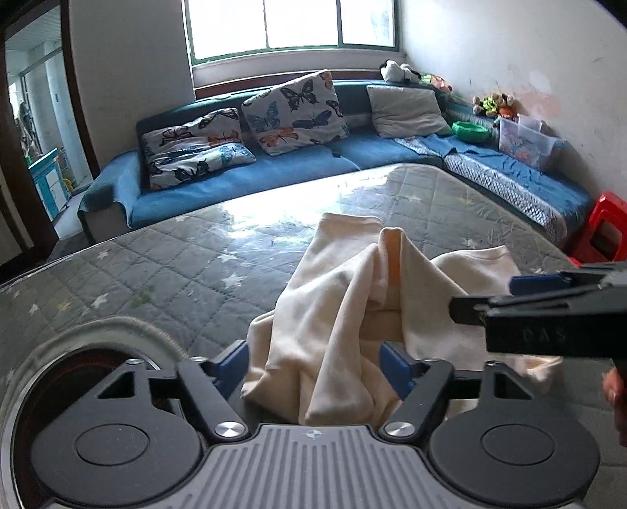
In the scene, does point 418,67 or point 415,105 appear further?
point 418,67

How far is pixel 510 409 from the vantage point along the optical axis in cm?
5.9

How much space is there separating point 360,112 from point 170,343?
6.601 feet

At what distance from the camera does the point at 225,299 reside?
277 millimetres

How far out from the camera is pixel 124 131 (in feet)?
4.686

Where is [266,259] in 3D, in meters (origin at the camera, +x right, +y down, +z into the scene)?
(-0.055, -0.017, 0.320)

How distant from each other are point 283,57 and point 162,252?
7.979ft

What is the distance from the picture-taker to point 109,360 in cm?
22.4

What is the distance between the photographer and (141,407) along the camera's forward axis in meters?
0.062

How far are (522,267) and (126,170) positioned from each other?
5.107 feet

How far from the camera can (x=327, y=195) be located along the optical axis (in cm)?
42.5

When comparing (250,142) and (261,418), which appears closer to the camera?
(261,418)

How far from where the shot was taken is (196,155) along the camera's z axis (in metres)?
1.394

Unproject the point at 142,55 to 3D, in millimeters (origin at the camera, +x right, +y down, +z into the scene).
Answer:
(-1079, -1372, 1181)

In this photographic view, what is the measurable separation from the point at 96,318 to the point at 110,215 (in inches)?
39.32

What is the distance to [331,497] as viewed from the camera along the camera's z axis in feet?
0.148

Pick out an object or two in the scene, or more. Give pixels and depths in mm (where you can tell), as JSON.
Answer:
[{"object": "clear box", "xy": [525, 141]}, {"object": "window", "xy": [290, 27]}, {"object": "green bowl", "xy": [470, 130], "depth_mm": 1550}, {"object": "doorway", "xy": [35, 137]}, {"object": "cream garment", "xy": [336, 320]}, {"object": "grey quilted mattress", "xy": [164, 274], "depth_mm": 312}]
